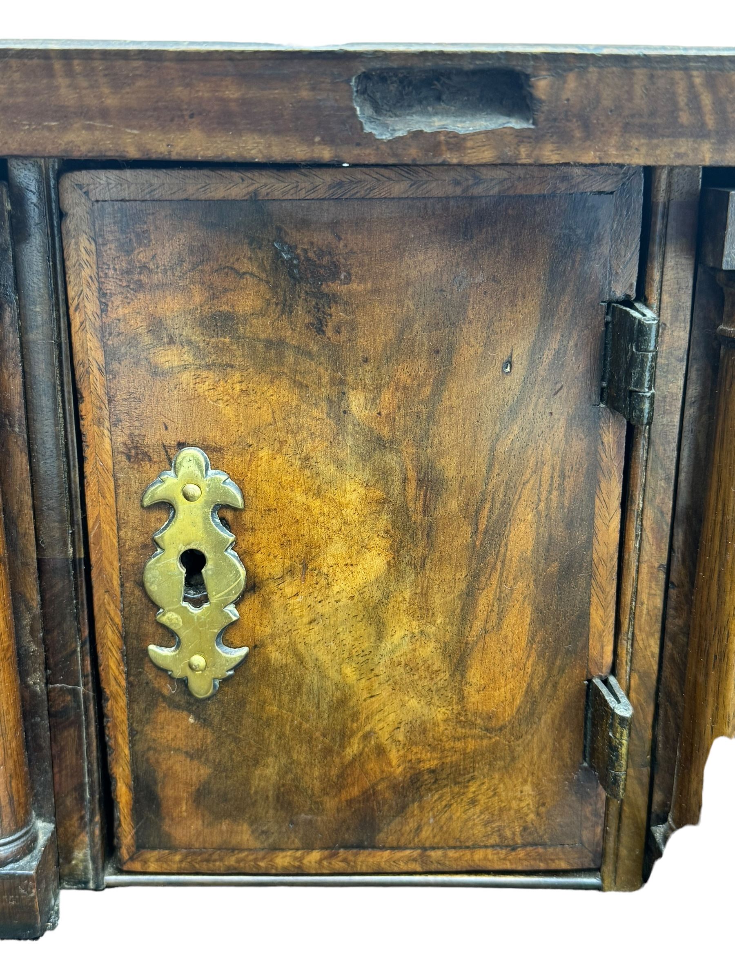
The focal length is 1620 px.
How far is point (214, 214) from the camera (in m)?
0.43
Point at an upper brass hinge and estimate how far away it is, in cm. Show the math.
Pixel: (630, 361)
Opposite edges: (629, 303), (631, 424)
Size in the image = sqrt((631 - 629)^2 + (424 - 303)^2) = 121 px
True size ≈ 3.2 cm
Distance from the camera = focal length * true size / size in the image = 1620 * 3.2 / 121 = 42.8 cm
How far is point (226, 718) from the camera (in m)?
0.46
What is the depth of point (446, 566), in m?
0.45
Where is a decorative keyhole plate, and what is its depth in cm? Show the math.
Pixel: (214, 572)
Opposite edges: (191, 447), (199, 696)
Size in the image = sqrt((199 - 191)^2 + (696 - 447)^2) = 249 px
True size ≈ 6.9 cm
Distance from the camera = focal length * true size / size in the image = 1620 * 6.9 / 249 = 44.9 cm
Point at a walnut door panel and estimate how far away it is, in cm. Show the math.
Pixel: (360, 505)
Opposite edges: (340, 172), (379, 867)
Size in the image = sqrt((379 - 340)^2 + (867 - 172)^2) = 696 px
True size ≈ 19.2 cm
Distance from the camera = focal length * true size / size in the image = 1620 * 19.2 / 696 = 44.7 cm
